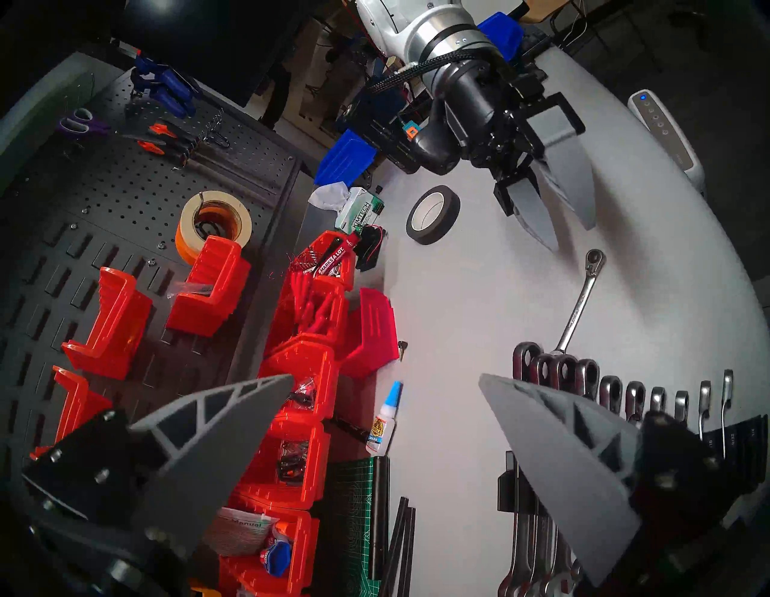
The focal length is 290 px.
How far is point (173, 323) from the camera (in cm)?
41.7
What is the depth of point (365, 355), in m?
0.45
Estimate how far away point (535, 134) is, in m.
0.17
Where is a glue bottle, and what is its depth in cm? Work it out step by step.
Location: (383, 425)
Edges: (374, 455), (397, 380)
Apparent size = √((397 − 374)² + (455 − 380)²) = 78 px
Physical size ≈ 10.9 cm
Depth = focal length × physical size ÷ apparent size = 290 × 10.9 ÷ 78 = 40.5 cm
